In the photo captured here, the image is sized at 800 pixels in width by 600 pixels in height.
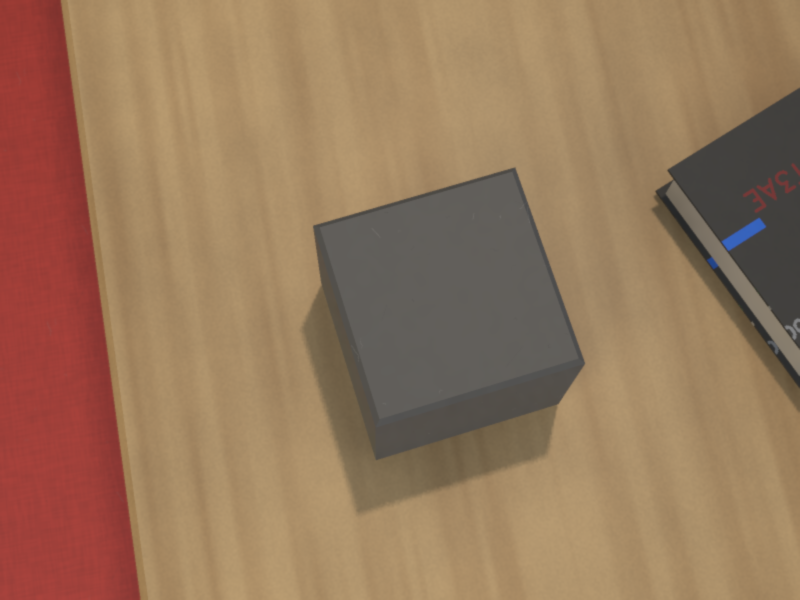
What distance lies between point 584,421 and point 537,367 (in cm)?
4.8

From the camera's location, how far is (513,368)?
10.85 inches

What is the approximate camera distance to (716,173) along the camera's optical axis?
31.8cm

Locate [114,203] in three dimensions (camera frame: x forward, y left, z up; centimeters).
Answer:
(33.2, 7.0, 2.4)

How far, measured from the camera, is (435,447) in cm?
31.7

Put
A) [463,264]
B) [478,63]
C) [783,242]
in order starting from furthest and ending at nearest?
[478,63] > [783,242] > [463,264]

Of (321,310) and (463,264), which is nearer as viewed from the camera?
(463,264)

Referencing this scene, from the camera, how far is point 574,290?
0.33m

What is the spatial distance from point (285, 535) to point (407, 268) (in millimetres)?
73

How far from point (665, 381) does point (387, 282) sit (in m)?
0.08

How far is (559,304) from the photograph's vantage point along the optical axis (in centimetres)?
27.9

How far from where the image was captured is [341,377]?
0.32 metres

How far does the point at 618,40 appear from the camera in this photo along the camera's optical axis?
13.61 inches

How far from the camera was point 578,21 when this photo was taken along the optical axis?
347 mm

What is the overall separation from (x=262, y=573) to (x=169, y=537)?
0.076ft

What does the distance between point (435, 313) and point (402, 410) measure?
0.071 feet

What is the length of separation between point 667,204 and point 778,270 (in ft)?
0.11

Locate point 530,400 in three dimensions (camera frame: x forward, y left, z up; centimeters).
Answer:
(30.1, -2.9, -2.2)

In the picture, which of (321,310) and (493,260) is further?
(321,310)

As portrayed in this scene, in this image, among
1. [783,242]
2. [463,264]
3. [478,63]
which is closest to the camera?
[463,264]

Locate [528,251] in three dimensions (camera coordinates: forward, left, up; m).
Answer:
(0.282, -0.027, 0.010)

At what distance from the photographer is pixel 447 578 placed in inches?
12.14
